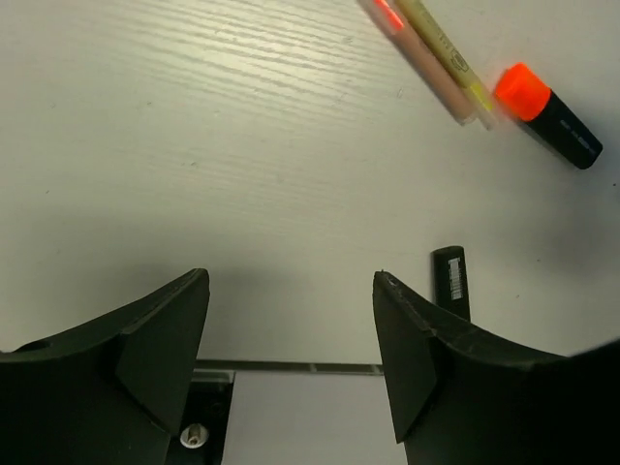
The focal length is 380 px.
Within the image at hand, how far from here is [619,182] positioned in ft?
1.040

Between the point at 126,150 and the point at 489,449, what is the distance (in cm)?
22.8

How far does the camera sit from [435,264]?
287 millimetres

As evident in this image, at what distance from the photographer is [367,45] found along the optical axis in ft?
0.791

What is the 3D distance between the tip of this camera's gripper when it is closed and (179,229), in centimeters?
12.0

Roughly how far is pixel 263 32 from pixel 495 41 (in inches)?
6.37

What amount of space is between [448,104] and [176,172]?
188 mm

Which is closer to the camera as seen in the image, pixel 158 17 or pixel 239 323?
pixel 158 17

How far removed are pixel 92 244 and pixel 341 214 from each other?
161 millimetres

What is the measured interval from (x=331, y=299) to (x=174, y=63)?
0.609ft

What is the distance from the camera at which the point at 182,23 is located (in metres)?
0.214

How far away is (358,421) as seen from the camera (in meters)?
0.311

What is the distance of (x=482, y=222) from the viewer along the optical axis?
295 mm

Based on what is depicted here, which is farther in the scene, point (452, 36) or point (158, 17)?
point (452, 36)

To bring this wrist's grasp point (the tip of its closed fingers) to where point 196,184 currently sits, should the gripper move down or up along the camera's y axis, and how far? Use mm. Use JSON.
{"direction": "up", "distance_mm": 49}

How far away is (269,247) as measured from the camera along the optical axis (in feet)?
0.851

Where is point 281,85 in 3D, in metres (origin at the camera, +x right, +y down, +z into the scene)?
(-0.013, -0.093, 0.235)

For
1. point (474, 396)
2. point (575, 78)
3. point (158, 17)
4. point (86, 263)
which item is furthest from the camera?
point (575, 78)

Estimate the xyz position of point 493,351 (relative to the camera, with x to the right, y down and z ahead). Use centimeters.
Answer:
(3.6, 2.2, 7.1)

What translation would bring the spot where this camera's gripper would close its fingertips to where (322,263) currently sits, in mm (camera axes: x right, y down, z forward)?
(19, 3, 122)

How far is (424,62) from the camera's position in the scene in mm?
246

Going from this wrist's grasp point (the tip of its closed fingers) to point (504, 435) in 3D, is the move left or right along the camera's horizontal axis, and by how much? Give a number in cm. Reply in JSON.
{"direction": "right", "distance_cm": 3.6}

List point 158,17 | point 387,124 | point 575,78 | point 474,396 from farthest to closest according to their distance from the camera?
point 575,78 → point 387,124 → point 158,17 → point 474,396

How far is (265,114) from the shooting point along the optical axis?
0.778 ft

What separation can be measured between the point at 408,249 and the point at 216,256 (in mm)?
140

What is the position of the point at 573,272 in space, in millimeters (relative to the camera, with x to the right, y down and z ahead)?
(238, 32, 330)

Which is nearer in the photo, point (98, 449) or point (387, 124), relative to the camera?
point (98, 449)
